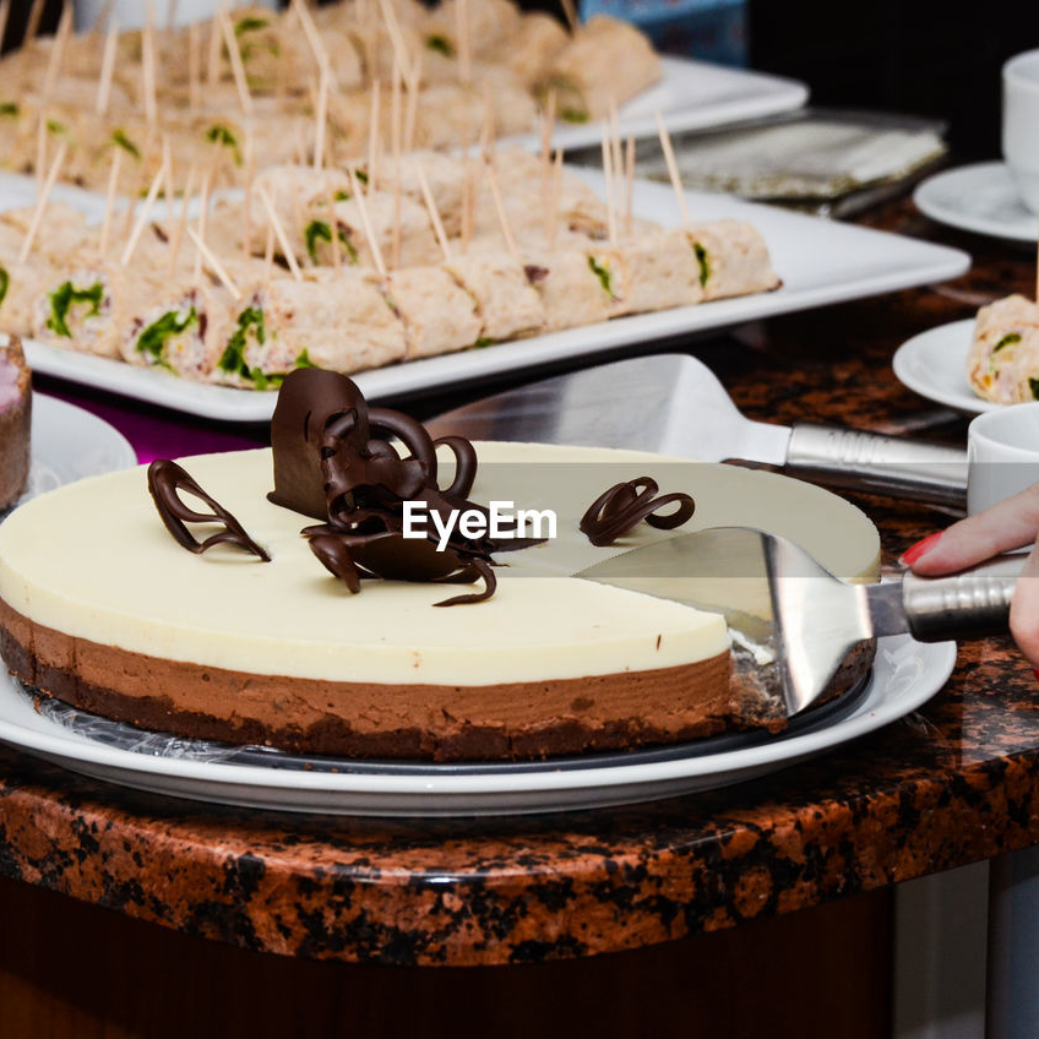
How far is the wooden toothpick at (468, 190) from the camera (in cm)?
222.9
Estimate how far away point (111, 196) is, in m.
2.095
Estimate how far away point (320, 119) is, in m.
2.297
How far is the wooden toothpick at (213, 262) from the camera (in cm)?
190.3
